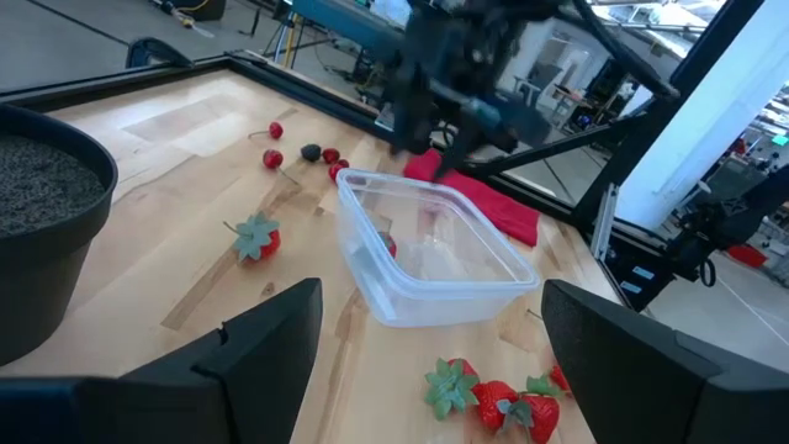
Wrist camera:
How far are the fingers' ends from the red cherry at pixel (273, 156) (cm)? No need to be exact.
Answer:
41 cm
